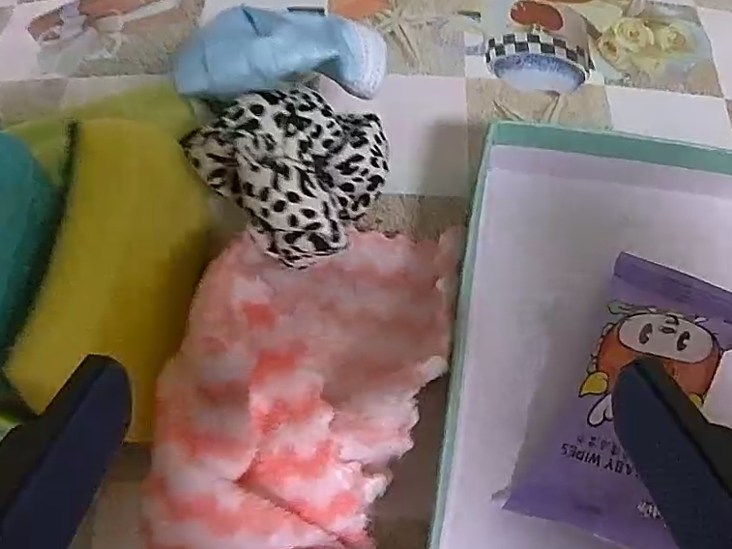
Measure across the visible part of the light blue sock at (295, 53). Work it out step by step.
Real size ≈ 7.4 cm
Endpoints: (176, 53), (387, 53)
Size in pixels = 387 − 176 = 211 px
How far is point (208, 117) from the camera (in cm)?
19.1
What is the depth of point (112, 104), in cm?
25.6
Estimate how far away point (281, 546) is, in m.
0.150
